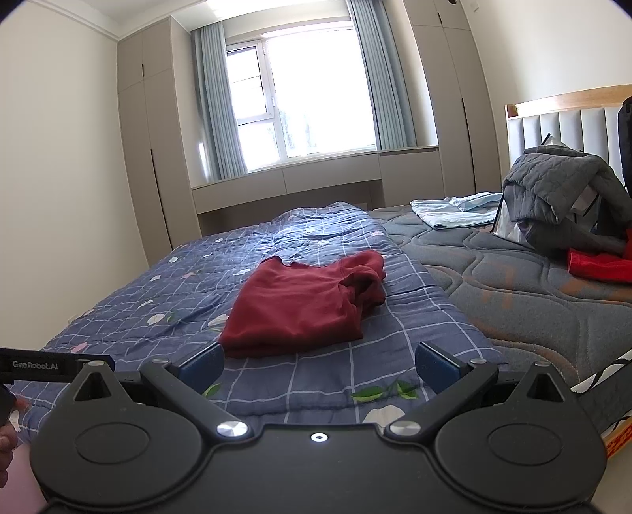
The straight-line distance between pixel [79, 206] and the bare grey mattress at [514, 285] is 220.1 cm.
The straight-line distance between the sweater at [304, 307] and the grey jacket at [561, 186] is 64.4 cm.
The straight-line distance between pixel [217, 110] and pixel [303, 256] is 219.7 cm.
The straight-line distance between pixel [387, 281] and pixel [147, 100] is 240.8 cm.
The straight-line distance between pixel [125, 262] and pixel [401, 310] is 217.0 cm.
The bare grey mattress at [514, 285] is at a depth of 49.4 cm.
